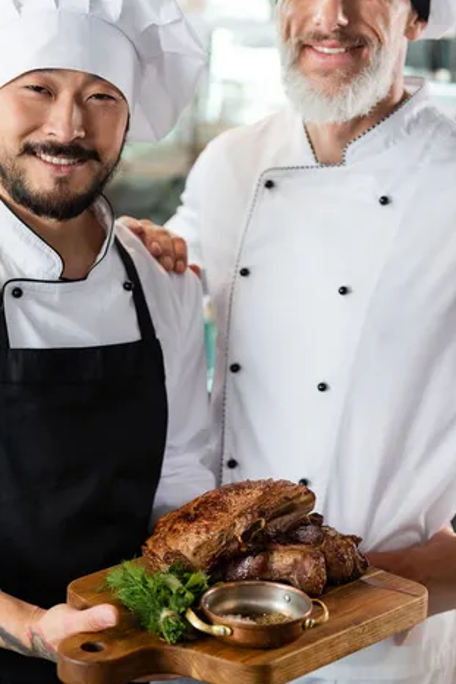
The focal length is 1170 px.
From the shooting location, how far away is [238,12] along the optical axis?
3.86m

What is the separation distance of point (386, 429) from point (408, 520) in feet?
0.60

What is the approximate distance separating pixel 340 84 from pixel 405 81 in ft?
0.96

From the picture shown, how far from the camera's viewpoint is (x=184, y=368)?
7.19 feet

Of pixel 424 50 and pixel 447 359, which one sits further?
pixel 424 50

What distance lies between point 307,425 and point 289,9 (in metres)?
0.79

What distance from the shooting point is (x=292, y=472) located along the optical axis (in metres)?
2.22

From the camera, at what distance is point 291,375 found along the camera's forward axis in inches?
87.8

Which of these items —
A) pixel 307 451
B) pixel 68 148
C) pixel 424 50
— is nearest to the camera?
pixel 68 148

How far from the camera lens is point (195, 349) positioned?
2233mm

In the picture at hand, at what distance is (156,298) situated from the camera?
7.10 ft

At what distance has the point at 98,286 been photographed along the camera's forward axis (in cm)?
204

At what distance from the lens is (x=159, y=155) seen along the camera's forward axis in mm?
4008

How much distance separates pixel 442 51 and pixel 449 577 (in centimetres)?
208

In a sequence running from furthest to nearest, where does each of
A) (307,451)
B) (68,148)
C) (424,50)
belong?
1. (424,50)
2. (307,451)
3. (68,148)

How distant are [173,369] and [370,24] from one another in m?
0.75

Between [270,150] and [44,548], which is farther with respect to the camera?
[270,150]

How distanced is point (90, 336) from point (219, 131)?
6.97 feet

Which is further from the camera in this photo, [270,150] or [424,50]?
[424,50]

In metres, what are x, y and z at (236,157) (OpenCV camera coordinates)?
(0.02, -0.39, 2.46)

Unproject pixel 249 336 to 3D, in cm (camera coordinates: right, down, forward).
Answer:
(4, -1, 228)

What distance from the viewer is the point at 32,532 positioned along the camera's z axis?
190cm

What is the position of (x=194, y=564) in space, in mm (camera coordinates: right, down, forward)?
(-50, 332, 1750)
